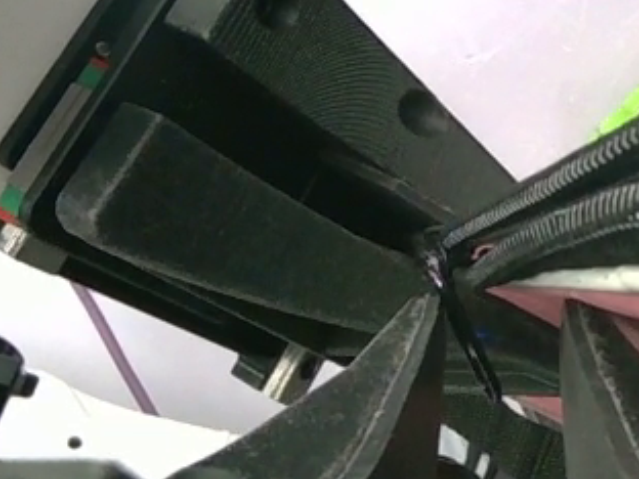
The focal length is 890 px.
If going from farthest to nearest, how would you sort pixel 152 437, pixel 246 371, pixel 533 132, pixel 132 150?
pixel 533 132, pixel 152 437, pixel 246 371, pixel 132 150

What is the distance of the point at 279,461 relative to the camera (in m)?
0.082

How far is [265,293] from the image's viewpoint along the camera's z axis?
0.155m

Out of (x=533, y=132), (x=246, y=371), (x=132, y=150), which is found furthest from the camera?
(x=533, y=132)

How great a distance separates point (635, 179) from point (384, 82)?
0.069 m

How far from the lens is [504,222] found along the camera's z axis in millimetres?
132

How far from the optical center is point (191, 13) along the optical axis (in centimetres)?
14.6

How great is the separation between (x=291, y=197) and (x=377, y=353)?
5.5 cm

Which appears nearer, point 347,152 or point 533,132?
point 347,152

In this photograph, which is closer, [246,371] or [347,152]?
[347,152]

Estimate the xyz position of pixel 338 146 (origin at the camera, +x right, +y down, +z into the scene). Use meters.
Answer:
(0.004, -0.016, 0.159)

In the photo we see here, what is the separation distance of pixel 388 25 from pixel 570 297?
59.8cm

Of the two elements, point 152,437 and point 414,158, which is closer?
point 414,158

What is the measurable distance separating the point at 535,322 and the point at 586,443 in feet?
0.190

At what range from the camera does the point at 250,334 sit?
0.204 metres

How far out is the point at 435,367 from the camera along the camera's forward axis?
0.408ft

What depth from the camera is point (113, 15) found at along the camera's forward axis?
0.154 metres

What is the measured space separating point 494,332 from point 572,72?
62.0 cm

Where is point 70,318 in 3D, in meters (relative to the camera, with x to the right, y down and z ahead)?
(-0.195, 0.063, 0.780)

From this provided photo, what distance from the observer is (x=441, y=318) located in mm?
136

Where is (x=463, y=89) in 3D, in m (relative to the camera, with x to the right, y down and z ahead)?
(0.121, -0.125, 0.728)

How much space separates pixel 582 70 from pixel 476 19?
0.108 m

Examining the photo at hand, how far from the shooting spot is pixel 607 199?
0.099 meters
